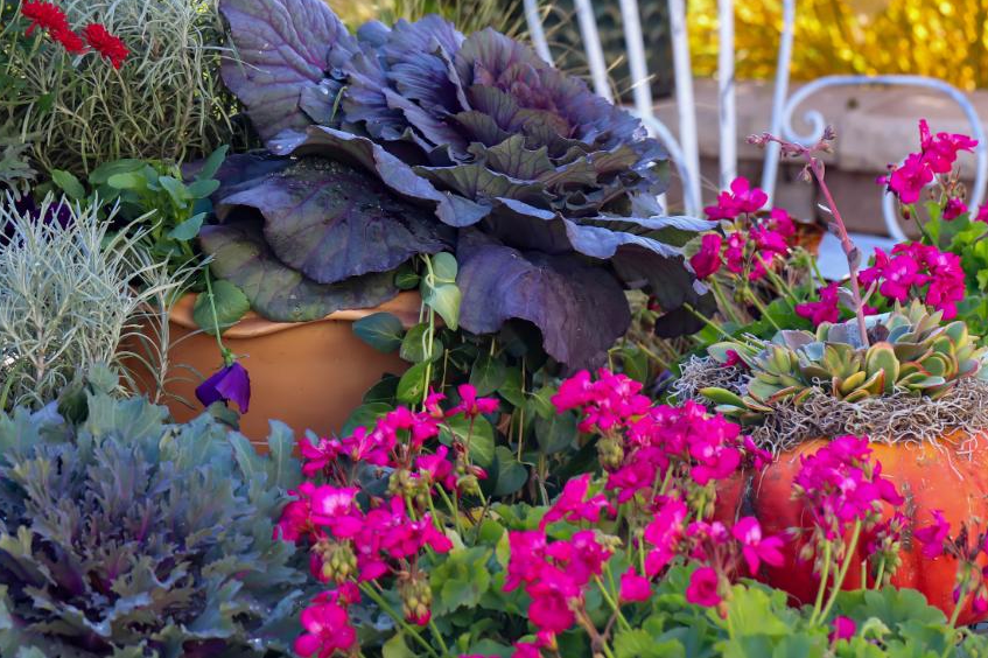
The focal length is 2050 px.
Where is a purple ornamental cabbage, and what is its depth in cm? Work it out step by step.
Pixel: (435, 175)
Edges: (225, 83), (703, 288)
Size in pixels = √((703 − 225)² + (288 − 83)²) = 520 px
Actual size ≈ 44.9 cm
Distance from the camera = focal length × actual size / size in pixels = 2050 × 44.9 / 520 = 177.0 cm
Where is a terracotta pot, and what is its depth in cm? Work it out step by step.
Pixel: (285, 364)
Edges: (134, 372), (406, 362)
Size in pixels = √((406 − 134)² + (372 − 362)²) = 272 px
Actual size ≈ 23.1 cm
Distance from the camera = focal length × actual size / size in pixels = 2050 × 23.1 / 272 = 174.1 cm
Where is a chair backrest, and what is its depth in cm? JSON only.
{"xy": [677, 19], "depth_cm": 268.0}
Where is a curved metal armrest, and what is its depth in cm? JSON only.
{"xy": [887, 81], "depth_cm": 239.1}
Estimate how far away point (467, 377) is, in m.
1.76
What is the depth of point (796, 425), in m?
1.59
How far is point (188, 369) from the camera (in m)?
1.75
